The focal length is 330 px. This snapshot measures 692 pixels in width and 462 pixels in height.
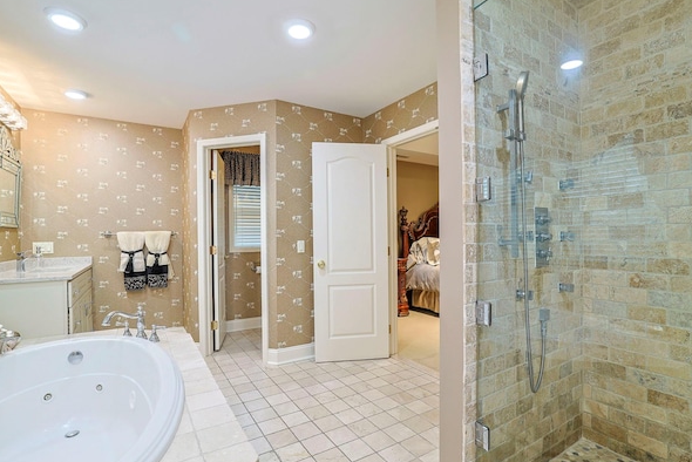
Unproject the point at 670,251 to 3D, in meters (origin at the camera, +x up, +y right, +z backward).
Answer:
(-0.09, 1.47, -1.57)

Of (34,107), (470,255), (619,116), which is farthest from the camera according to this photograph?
(34,107)

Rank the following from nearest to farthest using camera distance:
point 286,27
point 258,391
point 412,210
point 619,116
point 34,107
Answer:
1. point 619,116
2. point 286,27
3. point 258,391
4. point 34,107
5. point 412,210

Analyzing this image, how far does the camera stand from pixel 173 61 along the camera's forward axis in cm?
240

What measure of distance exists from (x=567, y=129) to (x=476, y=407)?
147 cm

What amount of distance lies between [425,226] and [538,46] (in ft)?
14.2

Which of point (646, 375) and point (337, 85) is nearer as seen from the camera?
point (646, 375)

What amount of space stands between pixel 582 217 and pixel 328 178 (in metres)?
2.01

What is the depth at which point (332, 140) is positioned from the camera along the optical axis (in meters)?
3.49

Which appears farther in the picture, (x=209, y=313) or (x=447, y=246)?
(x=209, y=313)

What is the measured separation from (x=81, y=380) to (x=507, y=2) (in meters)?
3.07

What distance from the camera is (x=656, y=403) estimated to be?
66.3 inches

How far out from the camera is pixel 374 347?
3.22 m

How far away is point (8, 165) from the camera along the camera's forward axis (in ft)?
9.27

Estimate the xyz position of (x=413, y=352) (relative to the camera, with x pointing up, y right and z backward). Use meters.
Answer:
(-1.24, 0.68, -3.42)

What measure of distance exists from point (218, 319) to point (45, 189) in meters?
2.18

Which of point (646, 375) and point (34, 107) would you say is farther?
point (34, 107)

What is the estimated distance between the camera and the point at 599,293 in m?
1.84

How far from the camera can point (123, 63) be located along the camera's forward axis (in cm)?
242

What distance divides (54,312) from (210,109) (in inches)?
85.6

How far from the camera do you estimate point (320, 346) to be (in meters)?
3.16

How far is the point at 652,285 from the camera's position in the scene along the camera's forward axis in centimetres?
167

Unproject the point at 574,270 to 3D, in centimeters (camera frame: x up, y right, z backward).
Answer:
(-21, 123, -184)
